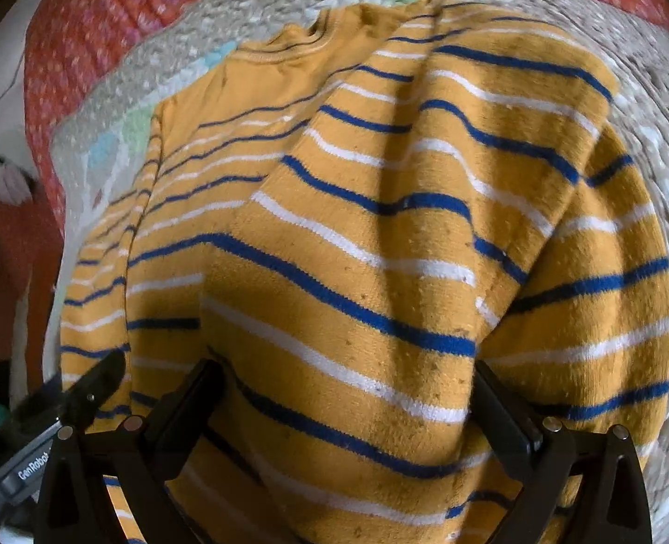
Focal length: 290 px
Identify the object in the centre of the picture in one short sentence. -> It is a striped long-sleeved top.
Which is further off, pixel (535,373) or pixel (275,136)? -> pixel (275,136)
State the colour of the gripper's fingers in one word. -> Black
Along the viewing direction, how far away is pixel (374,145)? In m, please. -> 0.106 meters
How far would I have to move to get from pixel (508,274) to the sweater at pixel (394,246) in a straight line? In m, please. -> 0.039 meters
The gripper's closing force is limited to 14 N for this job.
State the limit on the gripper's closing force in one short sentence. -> The closing force is limited to 14 N.
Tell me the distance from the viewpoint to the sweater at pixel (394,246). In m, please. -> 0.086 meters
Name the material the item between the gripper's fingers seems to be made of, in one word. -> Fabric
